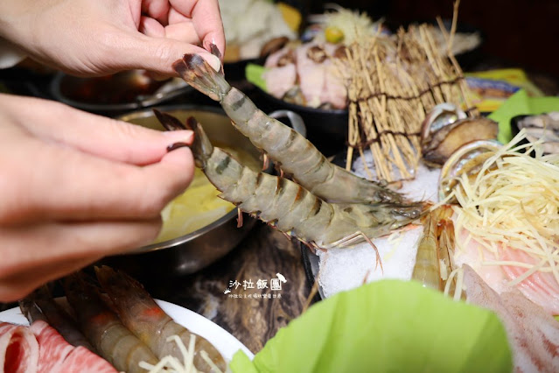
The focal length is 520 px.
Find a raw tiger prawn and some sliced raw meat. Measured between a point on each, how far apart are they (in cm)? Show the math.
Raw tiger prawn: pixel (290, 200), depth ≈ 33.9 cm
Sliced raw meat: pixel (333, 87), depth ≈ 50.9 cm
Difference across the image ≈ 11.6 cm
Depth difference = 50.9 - 33.9 = 17.0 cm
Distance = sqrt(difference across the image^2 + depth difference^2) = sqrt(11.6^2 + 17.0^2) = 20.6 cm
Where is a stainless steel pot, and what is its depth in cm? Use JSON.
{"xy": [209, 235], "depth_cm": 33.1}
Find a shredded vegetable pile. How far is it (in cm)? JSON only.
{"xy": [345, 23], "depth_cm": 59.6}
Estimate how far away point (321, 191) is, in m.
0.373
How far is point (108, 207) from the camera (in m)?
0.213
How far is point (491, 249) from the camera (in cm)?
34.0
